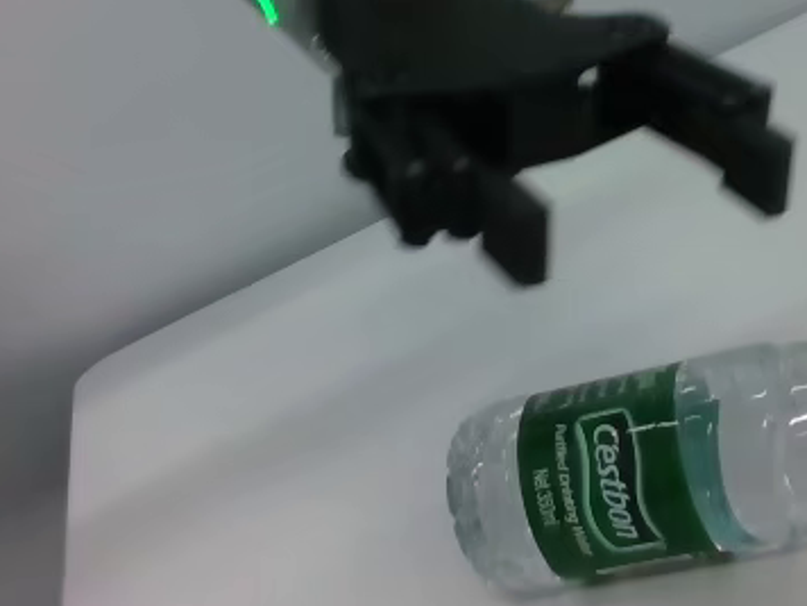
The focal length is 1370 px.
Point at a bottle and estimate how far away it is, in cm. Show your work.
Position in the image: (728, 457)
Edge pixels: (714, 352), (754, 554)
Span in the image = √((754 − 714)² + (554 − 352)²) = 206 px
True span ≈ 6.2 cm
Distance from the camera = focal length × true span / span in the image = 1370 × 6.2 / 206 = 41.2 cm
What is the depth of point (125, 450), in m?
0.697
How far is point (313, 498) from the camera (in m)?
0.580
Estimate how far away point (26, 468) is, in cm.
86.1
